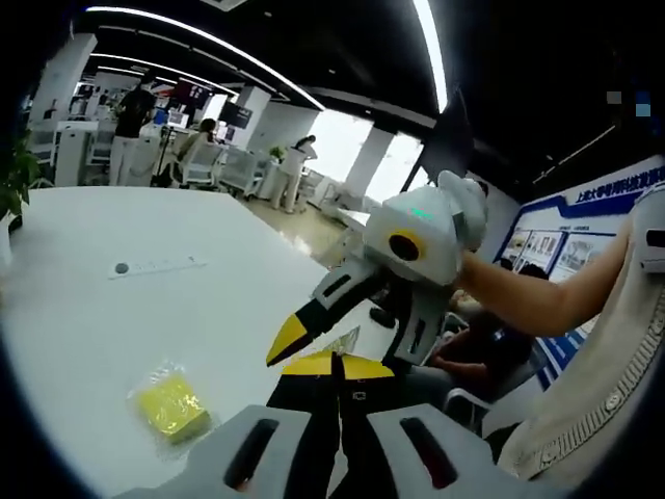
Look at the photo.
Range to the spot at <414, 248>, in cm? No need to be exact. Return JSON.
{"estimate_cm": 14}
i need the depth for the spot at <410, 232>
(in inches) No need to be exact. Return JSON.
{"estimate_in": 5}
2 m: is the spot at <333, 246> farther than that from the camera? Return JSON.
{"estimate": true}
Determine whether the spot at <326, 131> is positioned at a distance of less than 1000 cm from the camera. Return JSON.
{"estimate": true}
